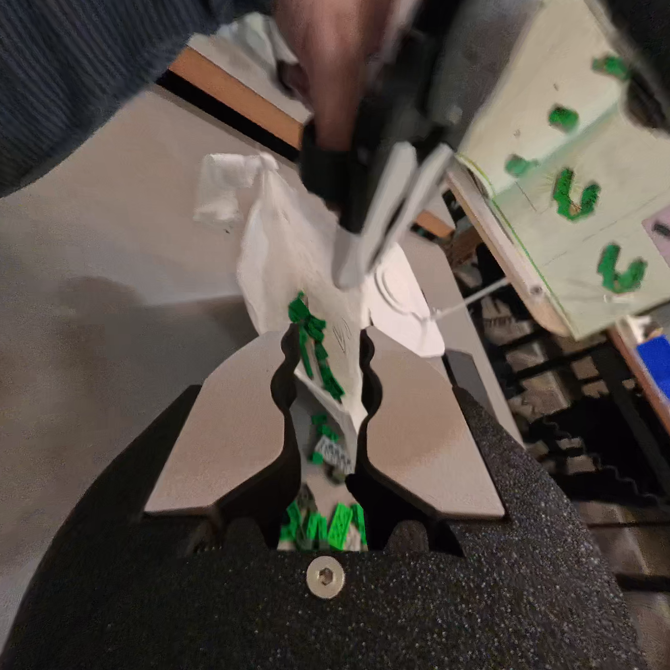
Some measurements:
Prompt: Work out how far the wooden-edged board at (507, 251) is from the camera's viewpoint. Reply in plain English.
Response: Maybe 14.6 inches.

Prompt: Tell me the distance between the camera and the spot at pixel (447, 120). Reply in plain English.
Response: Close to 5.6 inches.

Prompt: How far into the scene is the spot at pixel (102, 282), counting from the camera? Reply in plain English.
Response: About 9.2 inches from the camera.

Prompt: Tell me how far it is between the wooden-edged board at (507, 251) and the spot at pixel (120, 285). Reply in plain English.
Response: It comes to 14.9 inches.

